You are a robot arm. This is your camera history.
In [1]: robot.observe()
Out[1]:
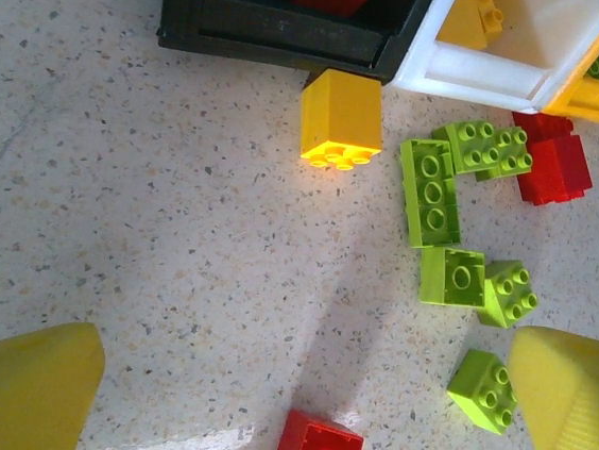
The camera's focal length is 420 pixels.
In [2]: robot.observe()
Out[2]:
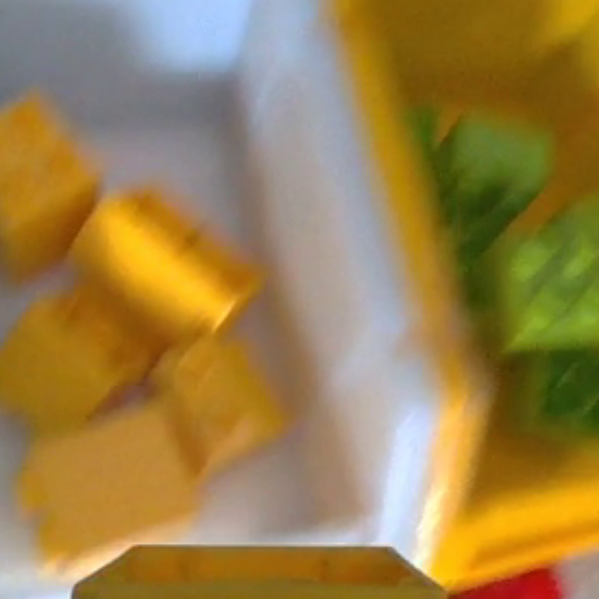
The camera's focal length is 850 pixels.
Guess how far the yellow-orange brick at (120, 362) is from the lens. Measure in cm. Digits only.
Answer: 23.5
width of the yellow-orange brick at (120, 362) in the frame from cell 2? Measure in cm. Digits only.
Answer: 4.4
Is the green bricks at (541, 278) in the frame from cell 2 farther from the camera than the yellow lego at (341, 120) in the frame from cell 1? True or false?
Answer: true
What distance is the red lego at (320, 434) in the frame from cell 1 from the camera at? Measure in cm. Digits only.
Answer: 19.0
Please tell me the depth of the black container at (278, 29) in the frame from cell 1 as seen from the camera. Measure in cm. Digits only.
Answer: 18.8
